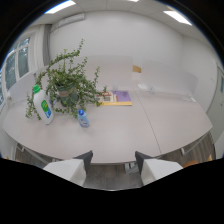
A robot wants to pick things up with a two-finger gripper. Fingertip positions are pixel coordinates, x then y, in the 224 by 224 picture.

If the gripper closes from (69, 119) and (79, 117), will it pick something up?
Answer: No

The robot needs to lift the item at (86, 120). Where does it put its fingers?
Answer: [[75, 118], [88, 112]]

